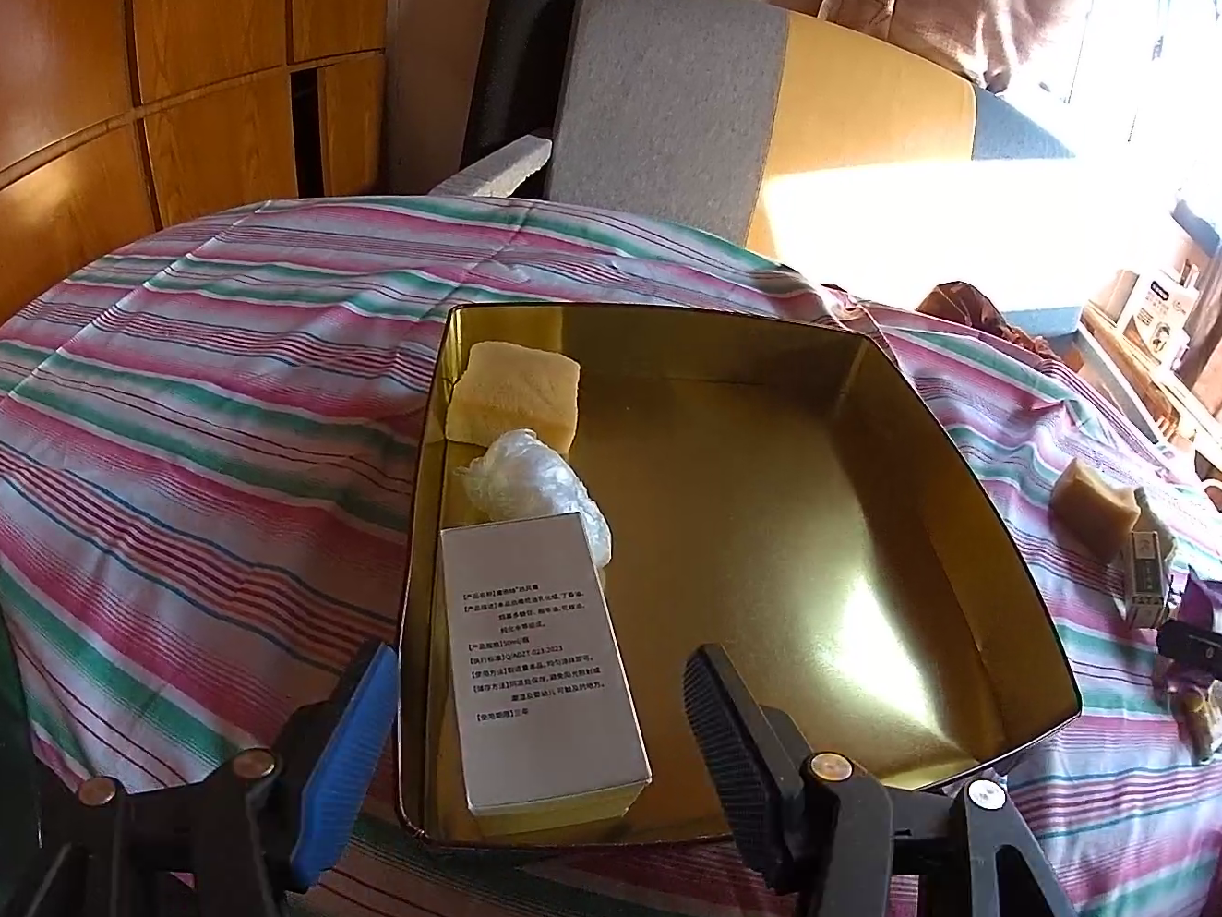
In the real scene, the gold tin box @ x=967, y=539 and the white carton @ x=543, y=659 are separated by twenty-four centimetres, point to point.
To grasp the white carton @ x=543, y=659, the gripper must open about five centimetres.
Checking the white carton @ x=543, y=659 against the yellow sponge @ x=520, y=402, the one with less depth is the white carton.
